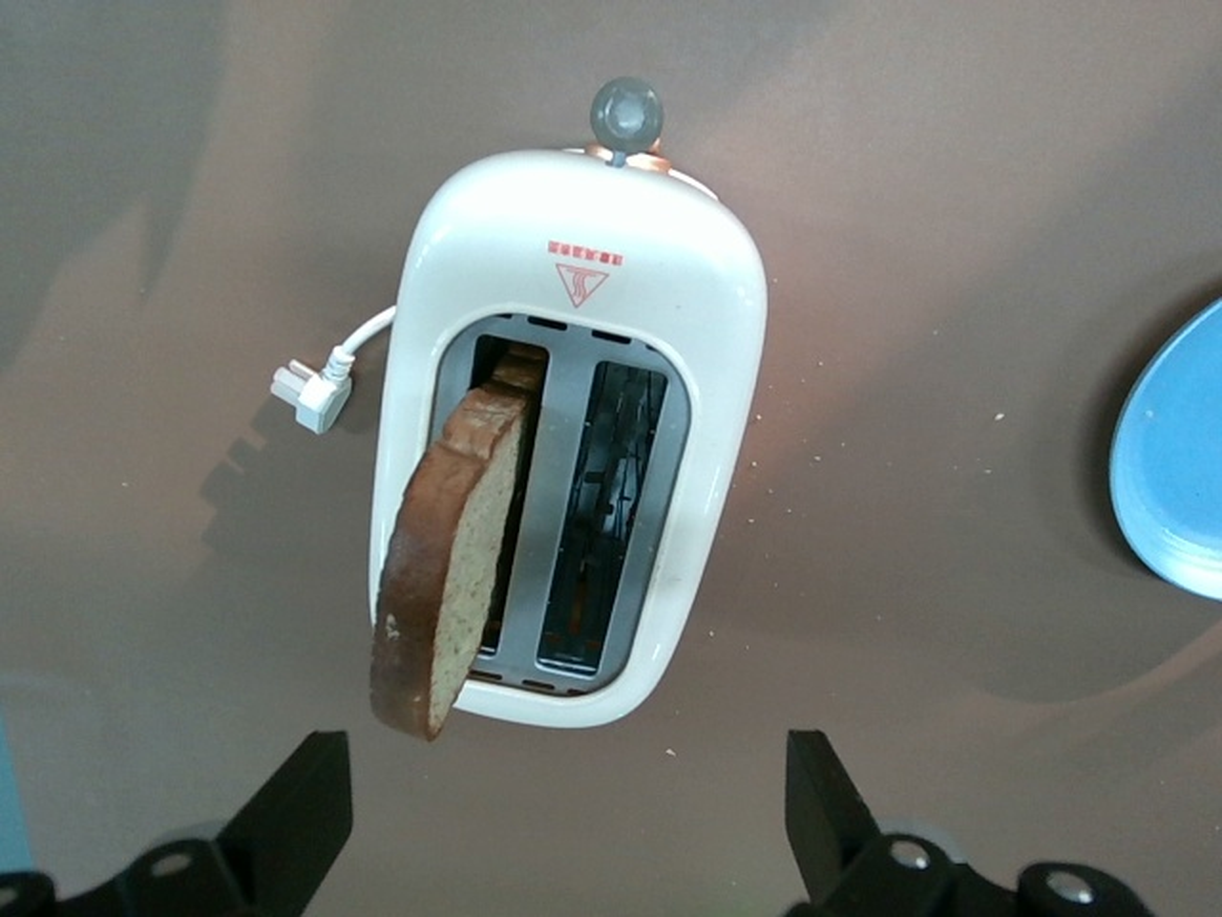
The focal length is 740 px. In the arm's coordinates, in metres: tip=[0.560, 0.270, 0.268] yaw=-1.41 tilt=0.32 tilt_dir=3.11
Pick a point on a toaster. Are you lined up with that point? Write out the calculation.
Toaster: at (573, 491)
Spot straight below the gripper: (608, 505)
Offset right in the picture ≈ -0.013 m
Offset up in the picture ≈ 0.007 m
Picture right, in the arm's axes = (cos(yaw), sin(yaw)) = (cos(-1.41), sin(-1.41)) = (0.160, -0.987)
Picture up, in the arm's axes = (-sin(yaw), cos(yaw)) = (0.987, 0.160)
Move = offset right * picture right + offset up * picture up = -0.013 * (0.160, -0.987) + 0.007 * (0.987, 0.160) = (0.005, 0.014) m
Goal = tip + move = (0.560, 0.270) + (0.005, 0.014) = (0.565, 0.284) m
Distance to move = sqrt(0.005^2 + 0.014^2) = 0.015 m
Lined up (within 0.02 m)? 0.015 < 0.02, so yes
